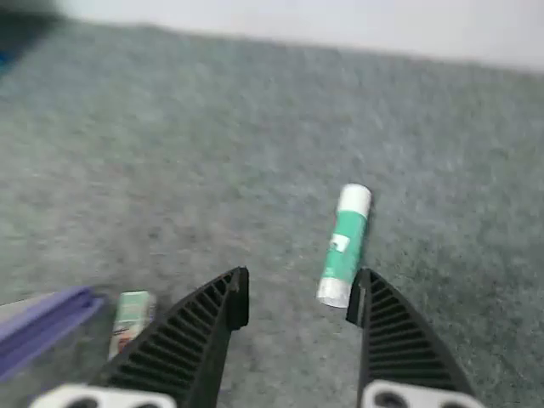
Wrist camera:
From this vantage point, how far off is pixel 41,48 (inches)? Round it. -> Around 16 in.
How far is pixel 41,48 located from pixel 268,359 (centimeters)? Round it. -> Around 40 cm.
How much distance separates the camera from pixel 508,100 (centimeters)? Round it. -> Around 32 cm.
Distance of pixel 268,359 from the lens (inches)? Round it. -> Around 9 in.
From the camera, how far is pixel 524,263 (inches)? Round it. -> Around 10 in.
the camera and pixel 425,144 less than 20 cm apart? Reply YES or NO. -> NO.
